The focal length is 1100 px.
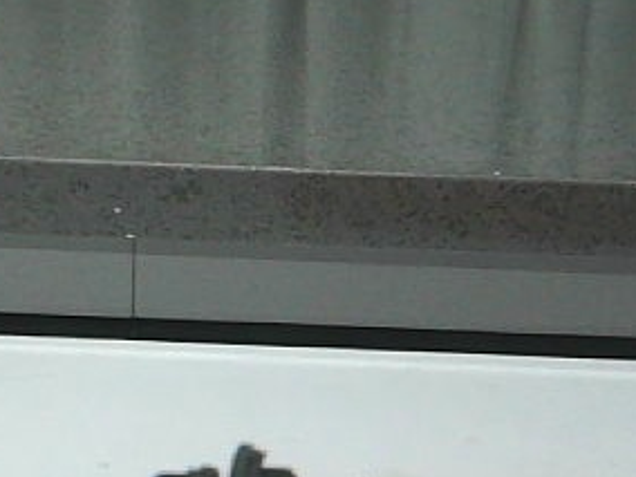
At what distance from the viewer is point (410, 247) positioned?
55.4 centimetres

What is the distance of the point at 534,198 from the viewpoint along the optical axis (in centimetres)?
54.6

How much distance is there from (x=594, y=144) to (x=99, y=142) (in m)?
0.262

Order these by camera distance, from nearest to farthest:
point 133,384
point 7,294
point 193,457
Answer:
point 193,457
point 133,384
point 7,294

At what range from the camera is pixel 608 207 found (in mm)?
550

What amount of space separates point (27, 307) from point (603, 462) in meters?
0.293

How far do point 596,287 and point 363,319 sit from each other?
119 millimetres

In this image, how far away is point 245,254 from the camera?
55.9 cm

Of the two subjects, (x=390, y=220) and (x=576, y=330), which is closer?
(x=390, y=220)

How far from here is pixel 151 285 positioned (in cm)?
56.4

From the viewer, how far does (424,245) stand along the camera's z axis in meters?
0.553

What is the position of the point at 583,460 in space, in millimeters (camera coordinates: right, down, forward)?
(116, 98, 493)

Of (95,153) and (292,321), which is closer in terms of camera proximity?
(95,153)

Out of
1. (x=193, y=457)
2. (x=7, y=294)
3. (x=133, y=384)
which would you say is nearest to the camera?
(x=193, y=457)

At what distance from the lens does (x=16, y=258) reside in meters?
0.552

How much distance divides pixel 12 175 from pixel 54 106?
9.6 cm

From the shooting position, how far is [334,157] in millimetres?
558

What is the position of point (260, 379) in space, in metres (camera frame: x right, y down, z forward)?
(-0.028, 0.070, 0.539)

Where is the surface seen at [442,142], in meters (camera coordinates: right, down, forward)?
(0.065, -0.051, 0.593)

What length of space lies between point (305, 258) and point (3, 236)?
15.4 centimetres

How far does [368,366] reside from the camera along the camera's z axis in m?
0.560

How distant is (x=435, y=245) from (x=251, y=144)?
107mm
